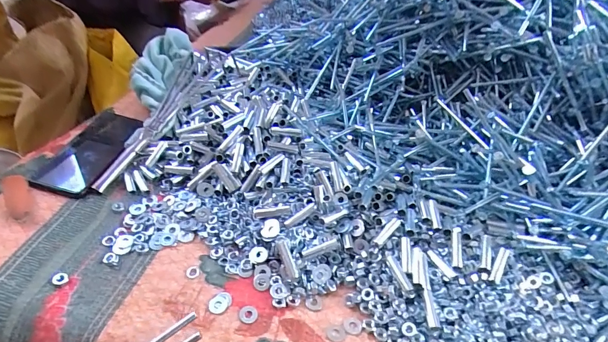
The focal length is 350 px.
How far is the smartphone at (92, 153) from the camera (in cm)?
48.0
